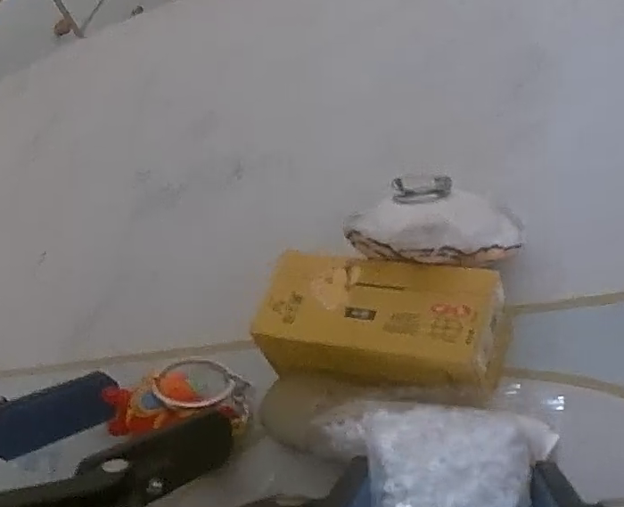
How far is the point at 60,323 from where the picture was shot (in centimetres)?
29.2

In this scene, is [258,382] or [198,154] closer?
[258,382]

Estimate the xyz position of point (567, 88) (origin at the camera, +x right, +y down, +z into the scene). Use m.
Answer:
(0.103, -0.071, 0.255)

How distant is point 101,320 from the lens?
281 mm

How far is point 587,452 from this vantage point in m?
0.164

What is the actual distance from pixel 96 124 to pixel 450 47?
222 mm

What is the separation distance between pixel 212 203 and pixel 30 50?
64.8 cm

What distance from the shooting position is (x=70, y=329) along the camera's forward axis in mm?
287

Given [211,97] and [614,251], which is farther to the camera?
[211,97]

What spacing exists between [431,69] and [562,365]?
6.50 inches

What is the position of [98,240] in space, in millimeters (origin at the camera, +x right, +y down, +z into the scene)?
(-106, -8, 318)

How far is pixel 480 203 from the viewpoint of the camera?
7.79 inches

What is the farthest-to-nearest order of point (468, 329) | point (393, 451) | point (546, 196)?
point (546, 196)
point (468, 329)
point (393, 451)

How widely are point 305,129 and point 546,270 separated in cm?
14.0

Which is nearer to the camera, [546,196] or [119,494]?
[119,494]

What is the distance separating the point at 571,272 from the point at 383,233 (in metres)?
0.064

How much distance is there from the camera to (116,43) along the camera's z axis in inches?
18.51

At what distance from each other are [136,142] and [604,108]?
0.244 meters

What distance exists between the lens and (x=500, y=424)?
13.0cm

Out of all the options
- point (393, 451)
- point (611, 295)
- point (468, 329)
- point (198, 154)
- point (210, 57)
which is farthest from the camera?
point (210, 57)

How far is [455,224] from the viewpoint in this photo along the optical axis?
190 millimetres

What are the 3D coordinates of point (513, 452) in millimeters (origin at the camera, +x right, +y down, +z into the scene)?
(40, 40, 126)

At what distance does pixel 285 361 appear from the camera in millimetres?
200
